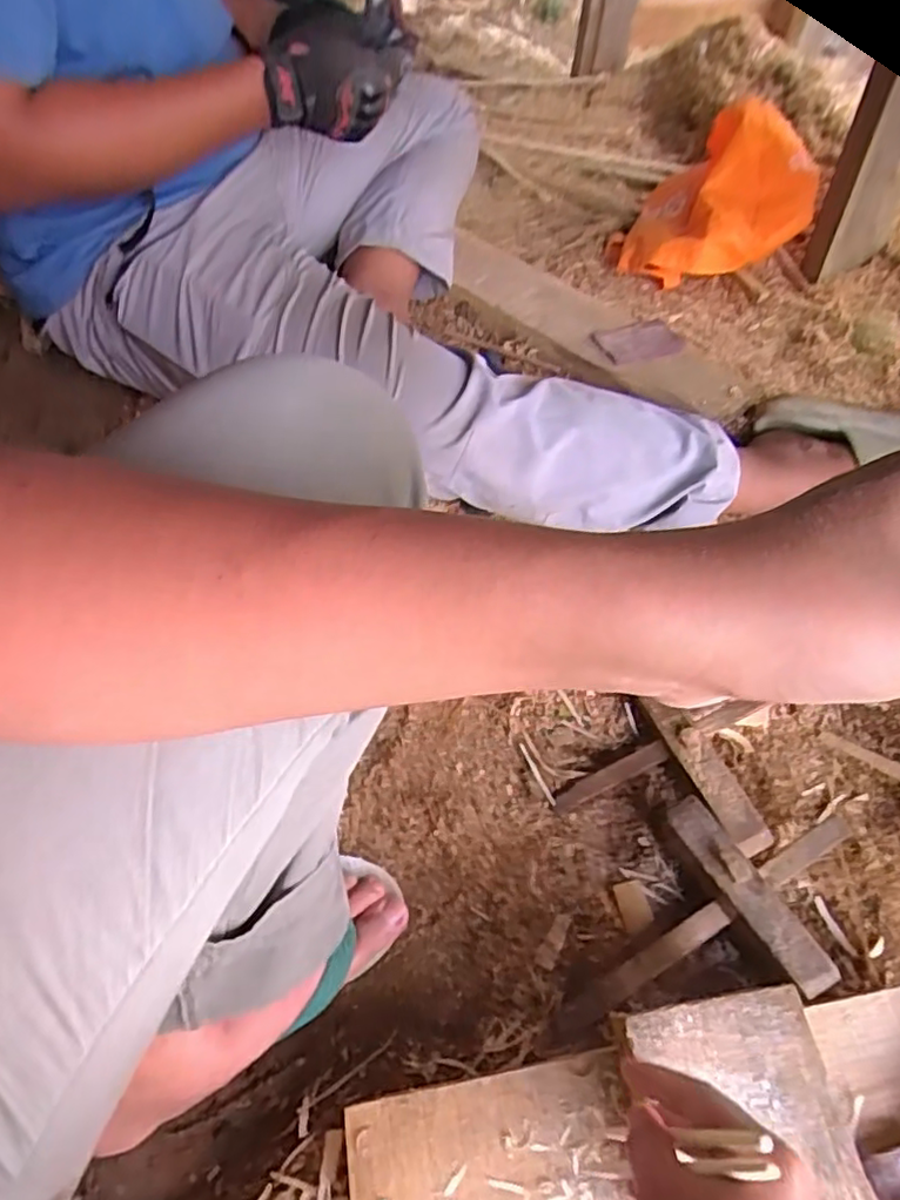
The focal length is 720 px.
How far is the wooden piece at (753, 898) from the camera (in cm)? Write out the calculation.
Endpoints: (670, 806), (828, 990)
True size ≈ 17.3 cm
Size in pixels = √((828 − 670)² + (990 − 806)²) = 243 px
Depth = focal length × true size / size in pixels = 720 × 17.3 / 243 = 51.3 cm
